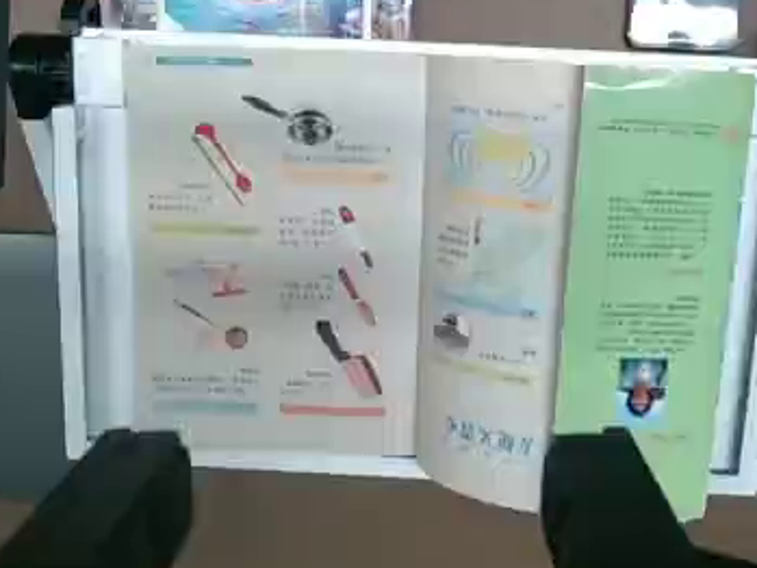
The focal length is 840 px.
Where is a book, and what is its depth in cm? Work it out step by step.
Location: (439, 259)
Opposite edges: (134, 259), (730, 290)
Size in the image = √((730 - 134)² + (290 - 259)²) = 597 px
Actual size ≈ 32.7 cm
Depth = focal length × actual size / size in the image = 840 × 32.7 / 597 = 46.0 cm
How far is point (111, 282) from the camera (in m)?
0.487
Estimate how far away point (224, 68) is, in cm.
45.8
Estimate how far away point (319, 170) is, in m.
0.467
